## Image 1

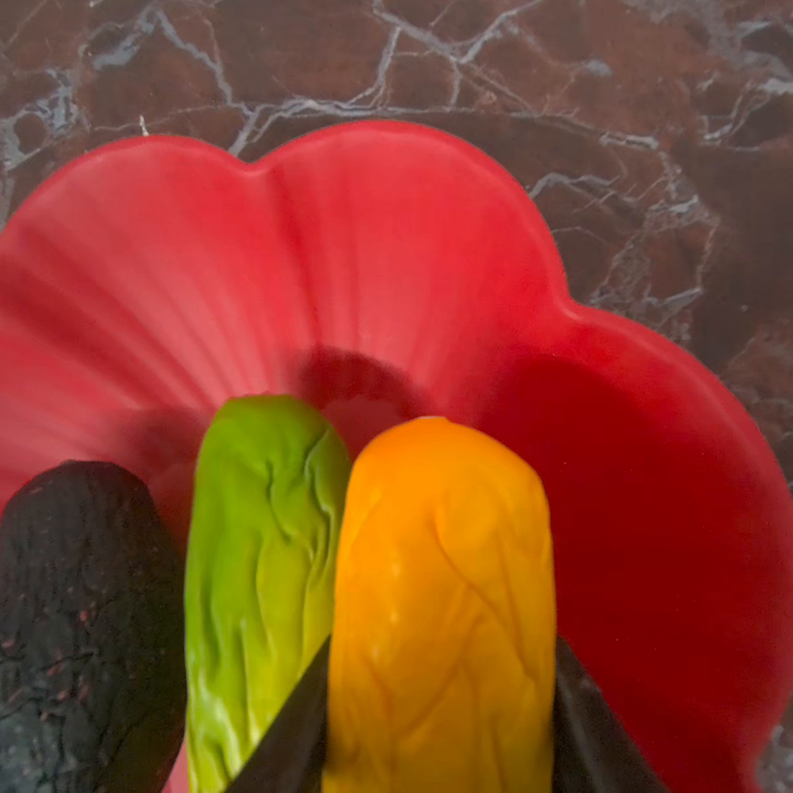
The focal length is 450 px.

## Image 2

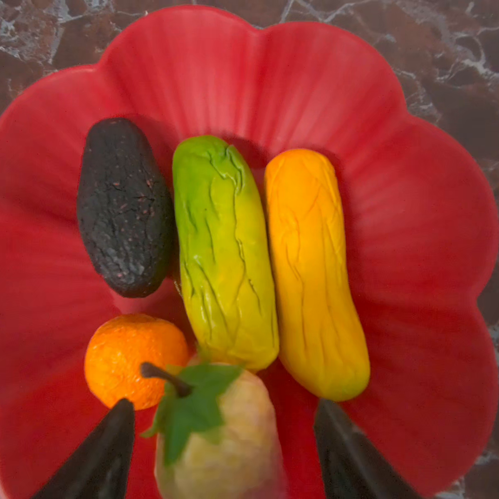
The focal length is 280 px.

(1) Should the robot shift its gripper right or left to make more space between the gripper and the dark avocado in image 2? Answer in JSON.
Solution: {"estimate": "right"}
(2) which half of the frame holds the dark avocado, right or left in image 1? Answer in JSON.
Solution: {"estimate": "left"}
